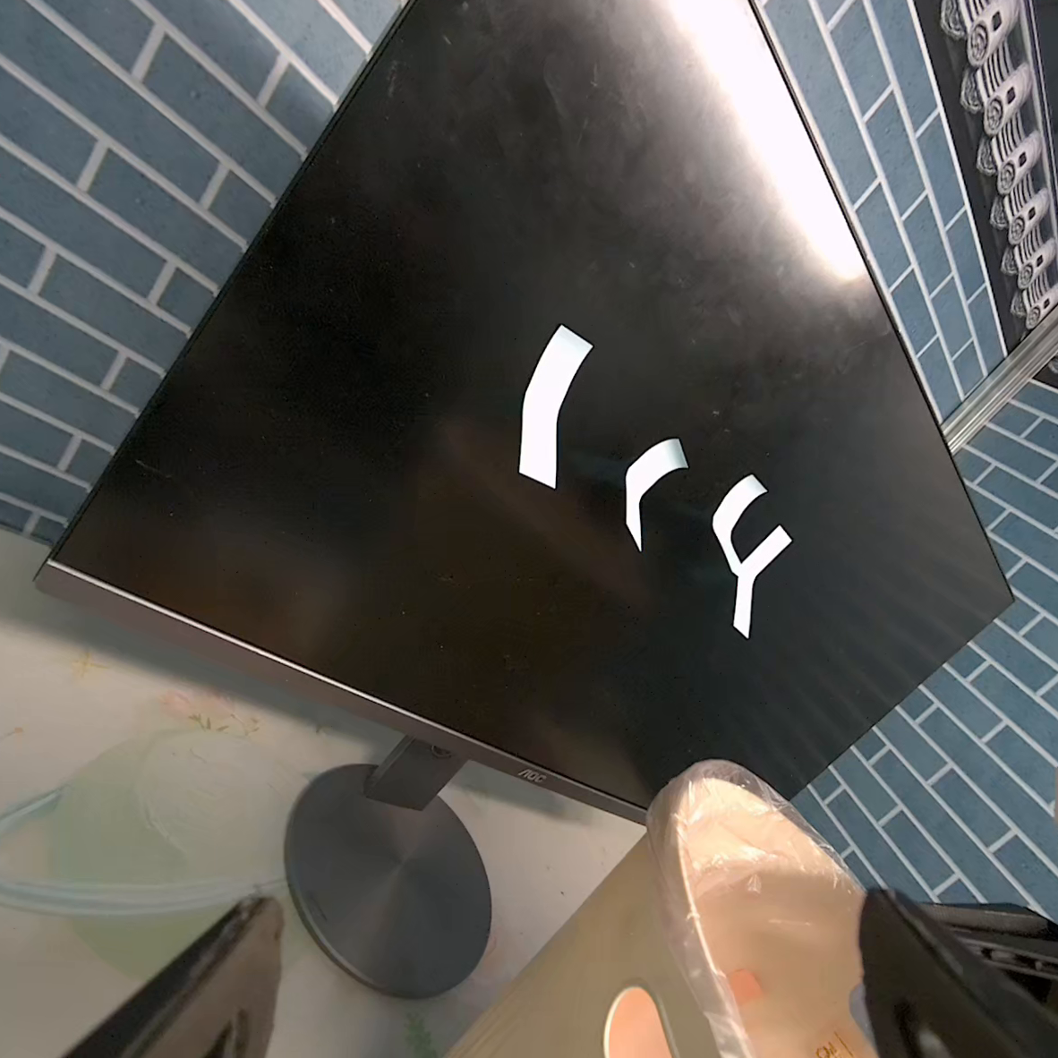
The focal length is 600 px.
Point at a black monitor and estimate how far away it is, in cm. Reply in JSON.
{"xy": [533, 476], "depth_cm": 31.2}
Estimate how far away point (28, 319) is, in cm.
44.8
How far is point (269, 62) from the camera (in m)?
0.42
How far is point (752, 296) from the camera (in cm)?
29.9
